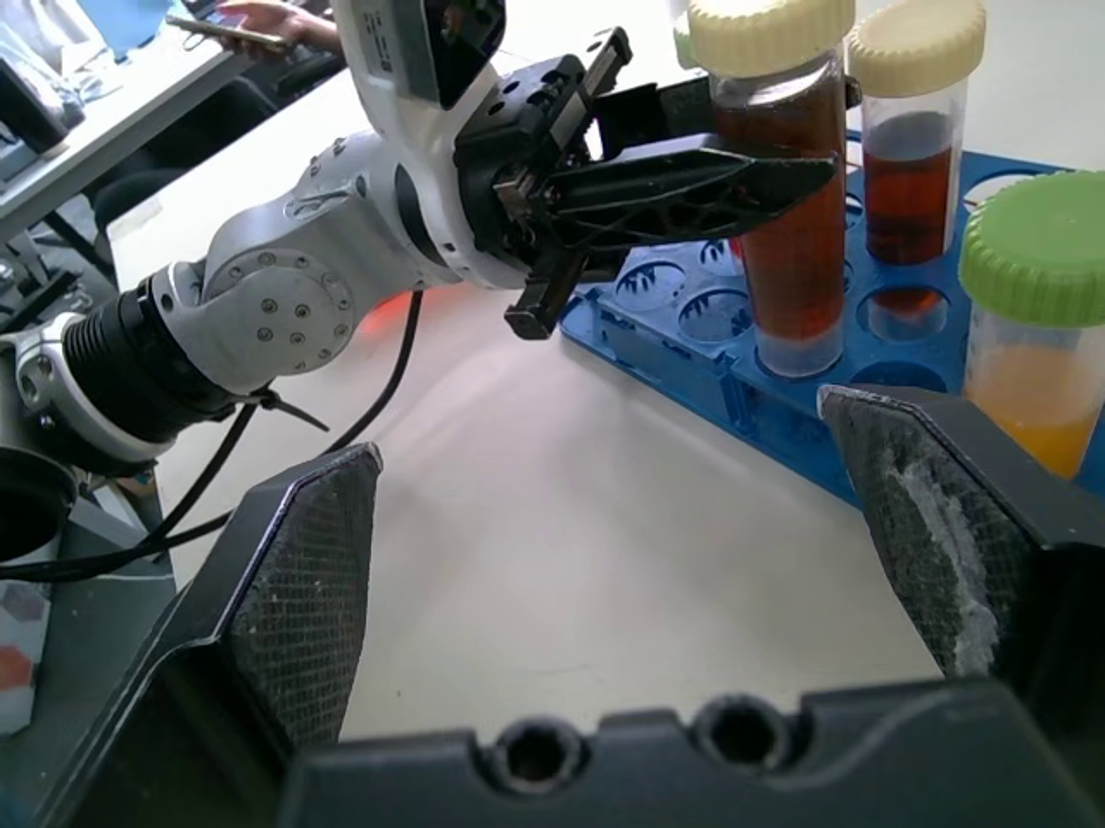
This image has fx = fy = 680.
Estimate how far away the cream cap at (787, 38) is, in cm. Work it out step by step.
Physical size ≈ 3.3 cm
Edge pixels: (691, 38), (841, 38)
Apparent size = 841 - 691 = 150 px
Depth = focal length · physical size / apparent size = 680 · 3.3 / 150 = 15.0 cm
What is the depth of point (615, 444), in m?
0.291
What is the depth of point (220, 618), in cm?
6.0
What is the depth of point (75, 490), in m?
0.253
